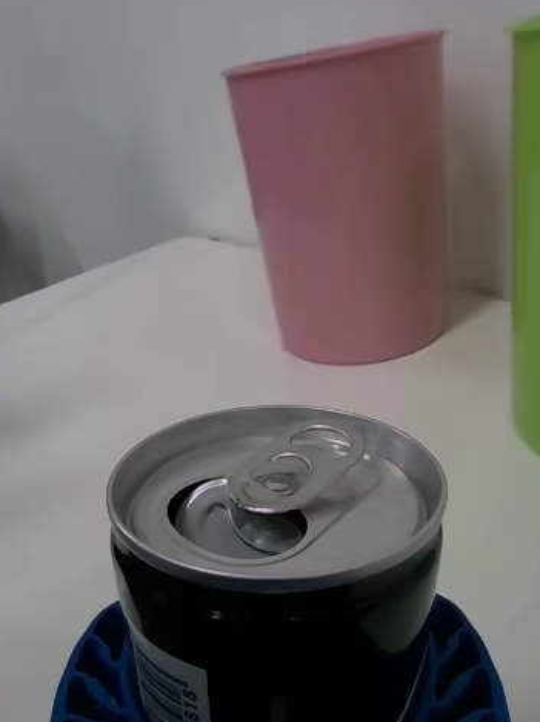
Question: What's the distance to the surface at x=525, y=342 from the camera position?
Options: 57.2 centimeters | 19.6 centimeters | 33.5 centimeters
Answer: 33.5 centimeters

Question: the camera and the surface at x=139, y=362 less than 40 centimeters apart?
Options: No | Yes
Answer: No

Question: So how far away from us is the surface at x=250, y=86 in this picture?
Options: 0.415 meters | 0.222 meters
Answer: 0.415 meters

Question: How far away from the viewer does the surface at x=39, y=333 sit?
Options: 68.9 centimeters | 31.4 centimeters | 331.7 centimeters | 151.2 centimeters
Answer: 68.9 centimeters

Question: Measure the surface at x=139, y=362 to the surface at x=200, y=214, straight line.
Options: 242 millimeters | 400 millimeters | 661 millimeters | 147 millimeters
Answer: 400 millimeters

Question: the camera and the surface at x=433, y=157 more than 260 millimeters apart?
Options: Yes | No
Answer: Yes

